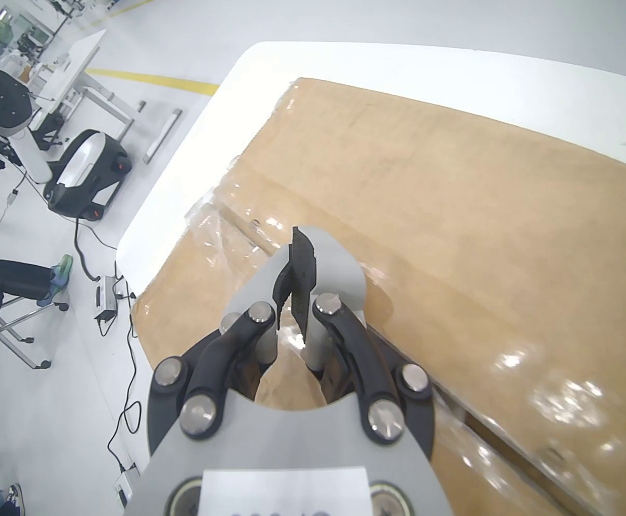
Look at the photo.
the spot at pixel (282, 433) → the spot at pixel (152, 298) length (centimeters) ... 17.3
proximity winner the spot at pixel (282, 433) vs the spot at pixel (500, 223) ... spot at pixel (282, 433)
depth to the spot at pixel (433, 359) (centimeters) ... 10.4
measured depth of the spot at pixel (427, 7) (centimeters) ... 108.3
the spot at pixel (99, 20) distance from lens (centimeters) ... 328.6
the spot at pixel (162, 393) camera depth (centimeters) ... 6.3
